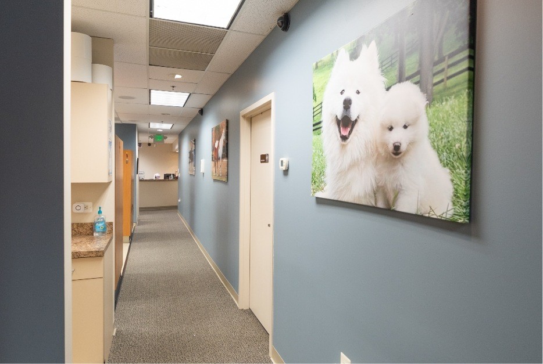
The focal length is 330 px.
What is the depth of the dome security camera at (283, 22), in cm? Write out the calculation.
Endpoints: (285, 12), (285, 32)
Actual size ≈ 13.2 cm
Size in the image = 32 − 12 = 20 px
Depth = focal length × actual size ÷ size in the image = 330 × 13.2 ÷ 20 = 217.8 cm
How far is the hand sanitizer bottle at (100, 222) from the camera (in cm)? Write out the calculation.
Endpoints: (100, 206), (100, 235)
Actual size ≈ 23.9 cm
Size in the image = 235 − 206 = 29 px
Depth = focal length × actual size ÷ size in the image = 330 × 23.9 ÷ 29 = 272.0 cm
